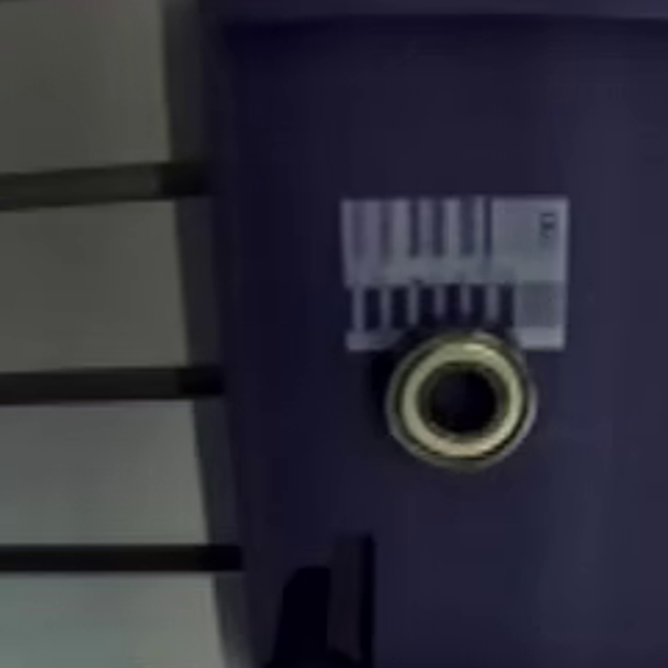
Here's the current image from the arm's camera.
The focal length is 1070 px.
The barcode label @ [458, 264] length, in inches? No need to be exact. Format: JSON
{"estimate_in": 2}
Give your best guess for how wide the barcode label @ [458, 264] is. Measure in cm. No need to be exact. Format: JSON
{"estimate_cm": 3}
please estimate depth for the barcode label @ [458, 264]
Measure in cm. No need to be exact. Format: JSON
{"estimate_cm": 24}
